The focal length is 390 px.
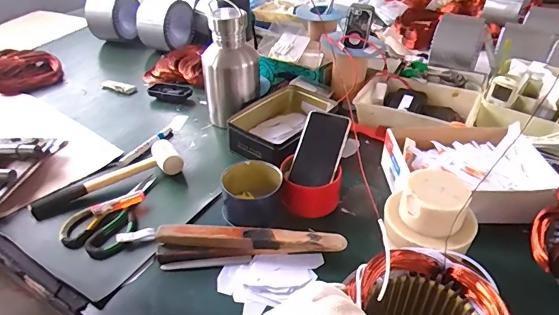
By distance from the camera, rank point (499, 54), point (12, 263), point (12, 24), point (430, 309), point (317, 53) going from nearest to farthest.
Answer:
point (430, 309)
point (12, 263)
point (499, 54)
point (317, 53)
point (12, 24)

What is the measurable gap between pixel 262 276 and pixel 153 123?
0.517 meters

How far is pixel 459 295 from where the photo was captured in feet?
1.213

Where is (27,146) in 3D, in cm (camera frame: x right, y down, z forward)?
(-48.5, -2.1, 75.3)

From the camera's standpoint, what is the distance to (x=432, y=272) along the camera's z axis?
382 millimetres

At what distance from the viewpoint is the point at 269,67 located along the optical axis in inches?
41.36

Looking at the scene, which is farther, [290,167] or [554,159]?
[554,159]

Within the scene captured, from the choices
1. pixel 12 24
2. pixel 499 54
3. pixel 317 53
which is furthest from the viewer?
pixel 12 24

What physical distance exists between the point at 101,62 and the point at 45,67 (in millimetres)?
190

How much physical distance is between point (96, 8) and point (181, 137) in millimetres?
768

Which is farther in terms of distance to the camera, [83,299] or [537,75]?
[537,75]

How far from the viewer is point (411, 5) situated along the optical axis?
5.033 ft

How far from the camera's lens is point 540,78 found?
0.849 m

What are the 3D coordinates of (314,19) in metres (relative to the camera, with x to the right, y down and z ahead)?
(0.103, -0.405, 1.149)

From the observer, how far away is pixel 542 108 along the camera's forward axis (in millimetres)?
782

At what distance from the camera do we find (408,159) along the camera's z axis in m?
0.723

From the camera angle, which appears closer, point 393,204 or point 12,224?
point 393,204

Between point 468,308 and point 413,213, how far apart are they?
14.4 cm

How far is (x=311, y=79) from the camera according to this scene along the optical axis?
1.003 metres

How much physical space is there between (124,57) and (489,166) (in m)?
1.096

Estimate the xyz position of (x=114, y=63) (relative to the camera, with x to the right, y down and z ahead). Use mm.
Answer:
(-524, -300, 1245)

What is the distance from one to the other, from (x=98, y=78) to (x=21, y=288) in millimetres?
886

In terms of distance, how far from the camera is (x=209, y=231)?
1.930ft
